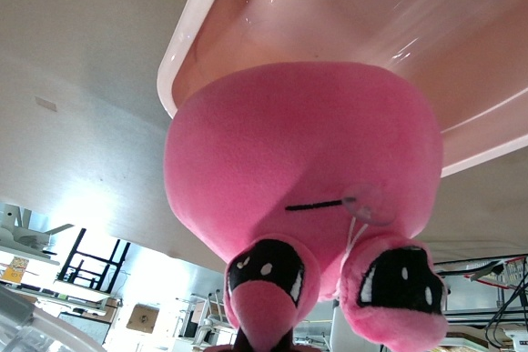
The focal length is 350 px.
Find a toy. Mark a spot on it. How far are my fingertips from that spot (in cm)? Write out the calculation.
Where the fingertips would meet: pixel (270, 332), depth ≈ 16.4 cm
Toy: pixel (302, 165), depth ≈ 18.1 cm
Ahead = object depth - fingertip depth = 18.1 - 16.4 = 1.7 cm
Right of the fingertips ≈ 1.5 cm
Down from the fingertips ≈ -7.9 cm
Straight-line distance = sqrt(ahead^2 + right^2 + down^2) = sqrt(1.7^2 + 1.5^2 + (-7.9)^2) = 8.2 cm
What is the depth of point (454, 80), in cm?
36.1
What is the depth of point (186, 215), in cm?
19.7
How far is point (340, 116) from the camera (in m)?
0.181
